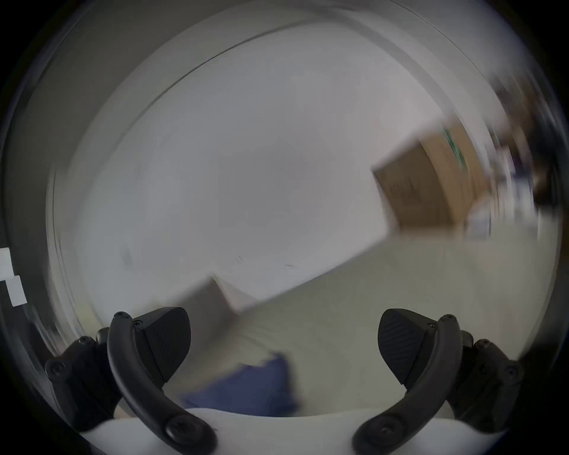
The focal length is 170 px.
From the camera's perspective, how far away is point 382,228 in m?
1.195

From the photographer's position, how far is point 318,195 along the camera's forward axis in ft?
3.980

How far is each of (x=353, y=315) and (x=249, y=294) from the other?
94.9 cm

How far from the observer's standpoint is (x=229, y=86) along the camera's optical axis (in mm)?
1176

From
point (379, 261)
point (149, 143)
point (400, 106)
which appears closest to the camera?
point (379, 261)

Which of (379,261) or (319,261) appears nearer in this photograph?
(379,261)

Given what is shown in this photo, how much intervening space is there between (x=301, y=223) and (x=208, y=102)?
1.440 meters

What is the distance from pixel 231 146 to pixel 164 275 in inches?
54.23

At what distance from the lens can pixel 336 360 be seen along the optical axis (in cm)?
38.5

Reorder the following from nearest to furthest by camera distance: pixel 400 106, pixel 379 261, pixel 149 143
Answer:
pixel 379 261 → pixel 400 106 → pixel 149 143

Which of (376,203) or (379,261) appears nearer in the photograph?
(379,261)

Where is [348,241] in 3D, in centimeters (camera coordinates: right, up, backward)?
(48.1, -10.2, -121.9)

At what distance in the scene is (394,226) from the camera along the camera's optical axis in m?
1.185

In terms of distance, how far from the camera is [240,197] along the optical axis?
1.252 metres

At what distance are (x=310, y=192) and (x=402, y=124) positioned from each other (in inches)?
43.44

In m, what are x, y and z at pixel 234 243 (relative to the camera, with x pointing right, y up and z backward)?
(-0.394, -0.119, -1.279)

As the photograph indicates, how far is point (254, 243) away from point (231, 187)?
1.564ft

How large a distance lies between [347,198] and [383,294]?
0.796 meters

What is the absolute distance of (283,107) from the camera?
116.9cm

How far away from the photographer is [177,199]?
50.77 inches

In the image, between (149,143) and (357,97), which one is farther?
(149,143)

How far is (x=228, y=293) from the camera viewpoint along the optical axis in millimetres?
1311

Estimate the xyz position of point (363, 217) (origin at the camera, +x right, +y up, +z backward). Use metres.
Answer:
(0.601, 0.081, -1.201)
